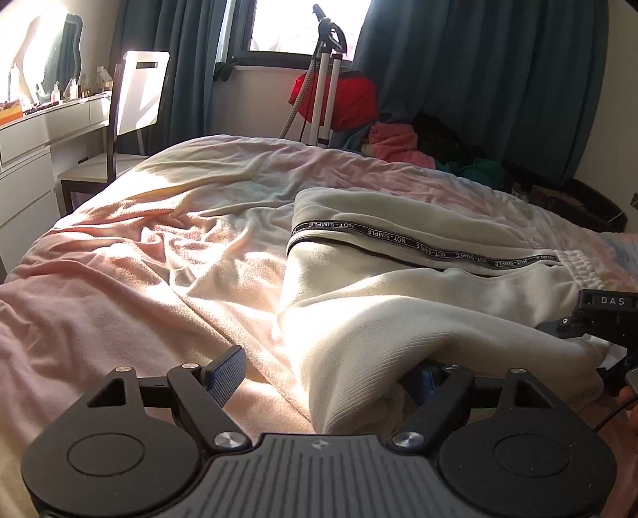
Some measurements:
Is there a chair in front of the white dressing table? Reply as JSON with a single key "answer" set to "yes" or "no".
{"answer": "yes"}
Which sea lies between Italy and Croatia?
The Adriatic Sea lies between Italy and Croatia.
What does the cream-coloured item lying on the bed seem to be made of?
Soft knitted fabric
How far would I have to move to get from the pink blanket at (113,258) to the bed at (218,165) in a straight line?
roughly 27.5 cm
what is distance of point (194,431) to the camera
roughly 6.3 cm
From where the camera stands, is the bed at (218,165) or the pink blanket at (113,258) closer?
the pink blanket
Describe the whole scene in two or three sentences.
A bedroom is seen from just above a bed with pastel bedding, where a cream garment with a dark lettered trim lies in a heap. Black gripper parts fill the bottom edge of the view. Behind the bed are a window with dark blue curtains, a pile of clothes, an upright device with a hose, and a white dressing table with a mirror and chair.
